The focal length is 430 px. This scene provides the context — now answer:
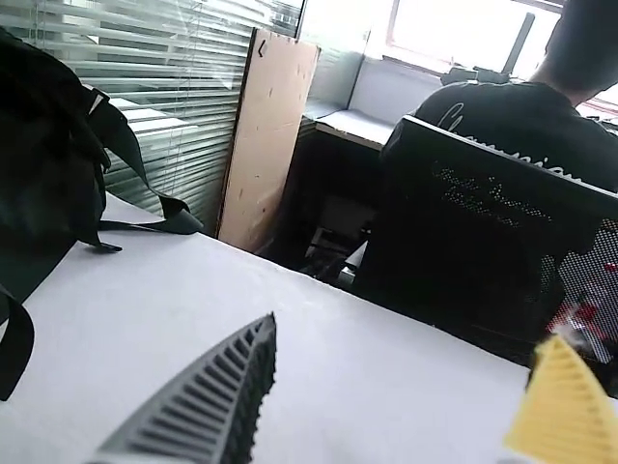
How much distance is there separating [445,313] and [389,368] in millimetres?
283

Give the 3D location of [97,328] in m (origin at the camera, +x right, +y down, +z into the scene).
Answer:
(-0.187, 0.084, 0.384)

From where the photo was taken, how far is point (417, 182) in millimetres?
603

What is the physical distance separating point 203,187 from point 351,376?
739 millimetres

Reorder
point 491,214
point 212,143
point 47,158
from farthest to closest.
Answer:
point 212,143, point 491,214, point 47,158

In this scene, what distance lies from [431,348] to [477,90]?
625mm

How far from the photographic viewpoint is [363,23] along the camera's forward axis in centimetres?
185.5

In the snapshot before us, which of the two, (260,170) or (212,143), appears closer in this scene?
(212,143)

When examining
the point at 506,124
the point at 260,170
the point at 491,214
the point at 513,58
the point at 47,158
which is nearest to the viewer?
the point at 47,158

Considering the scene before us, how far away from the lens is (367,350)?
0.455 metres

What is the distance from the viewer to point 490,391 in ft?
1.475

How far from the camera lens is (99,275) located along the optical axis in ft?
1.468

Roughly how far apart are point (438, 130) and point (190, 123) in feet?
1.806

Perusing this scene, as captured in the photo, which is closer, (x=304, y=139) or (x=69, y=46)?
(x=69, y=46)

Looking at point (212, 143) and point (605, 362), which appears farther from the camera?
point (212, 143)

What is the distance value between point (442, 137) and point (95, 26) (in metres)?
0.507

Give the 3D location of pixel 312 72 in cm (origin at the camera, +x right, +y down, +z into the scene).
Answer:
(0.7, -51.6, 140.0)

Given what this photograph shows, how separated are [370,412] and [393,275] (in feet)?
1.146

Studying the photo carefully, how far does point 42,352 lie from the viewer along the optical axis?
346 millimetres

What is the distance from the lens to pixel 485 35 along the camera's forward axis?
2086 millimetres

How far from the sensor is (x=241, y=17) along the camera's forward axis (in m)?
0.956

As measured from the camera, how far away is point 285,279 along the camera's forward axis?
1.746ft

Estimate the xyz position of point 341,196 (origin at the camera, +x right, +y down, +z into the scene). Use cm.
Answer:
(14.2, -16.4, 197.9)
